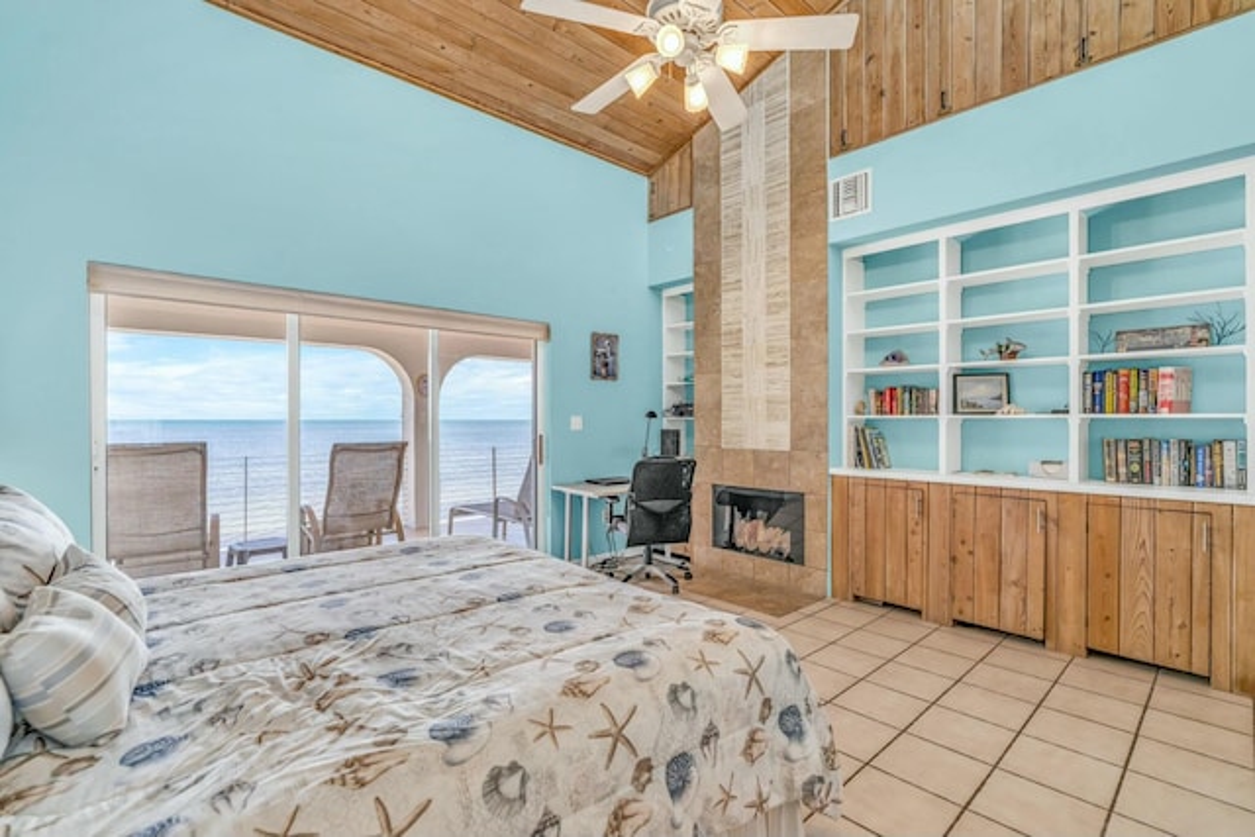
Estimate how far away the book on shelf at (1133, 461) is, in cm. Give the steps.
Opposite edges: (1133, 439), (1135, 484)
Actual size ~ 22.8 cm
Size in the image = sqrt((1135 - 1133)**2 + (484 - 439)**2) = 45 px
Focal length ~ 580 px
Depth = focal length * actual size / size in the image = 580 * 22.8 / 45 = 293.9 cm
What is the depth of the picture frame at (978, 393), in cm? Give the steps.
Opposite edges: (952, 393), (1009, 393)
Actual size ~ 34.5 cm
Size in the image = 1009 - 952 = 57 px
Depth = focal length * actual size / size in the image = 580 * 34.5 / 57 = 351.1 cm
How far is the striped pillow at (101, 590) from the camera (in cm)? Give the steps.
Opposite edges: (58, 564), (147, 615)
Actual size ~ 25.1 cm
Size in the image = sqrt((147 - 58)**2 + (615 - 564)**2) = 103 px
Depth = focal length * actual size / size in the image = 580 * 25.1 / 103 = 141.3 cm
